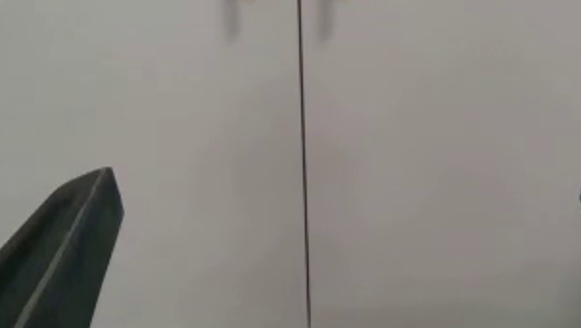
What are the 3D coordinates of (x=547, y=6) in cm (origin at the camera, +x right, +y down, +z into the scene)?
(21.7, -13.2, 53.2)

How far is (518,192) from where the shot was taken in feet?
2.095

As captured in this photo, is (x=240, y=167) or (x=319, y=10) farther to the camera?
(x=240, y=167)

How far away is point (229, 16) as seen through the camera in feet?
1.805

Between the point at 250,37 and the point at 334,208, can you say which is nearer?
the point at 250,37

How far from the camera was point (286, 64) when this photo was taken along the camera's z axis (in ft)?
1.878

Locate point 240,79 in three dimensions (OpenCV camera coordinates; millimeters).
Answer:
(-45, -75, 583)

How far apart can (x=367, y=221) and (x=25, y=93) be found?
36.1 centimetres

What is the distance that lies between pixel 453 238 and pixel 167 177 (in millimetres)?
313

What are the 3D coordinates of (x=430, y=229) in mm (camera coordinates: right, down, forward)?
(152, 72, 671)

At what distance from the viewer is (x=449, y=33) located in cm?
55.0

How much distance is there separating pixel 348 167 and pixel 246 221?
0.418ft

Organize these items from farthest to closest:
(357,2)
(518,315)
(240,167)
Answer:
(518,315), (240,167), (357,2)

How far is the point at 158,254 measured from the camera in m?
0.703

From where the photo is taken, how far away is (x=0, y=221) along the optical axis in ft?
2.241

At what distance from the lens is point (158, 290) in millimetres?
733

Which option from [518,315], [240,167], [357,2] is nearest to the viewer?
[357,2]

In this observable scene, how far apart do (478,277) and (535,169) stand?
0.501ft

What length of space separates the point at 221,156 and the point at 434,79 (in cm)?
21.9

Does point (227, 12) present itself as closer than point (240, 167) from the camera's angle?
Yes

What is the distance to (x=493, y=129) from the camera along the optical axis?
23.58 inches

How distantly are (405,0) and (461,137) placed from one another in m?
0.148

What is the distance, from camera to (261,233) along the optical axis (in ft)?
2.234
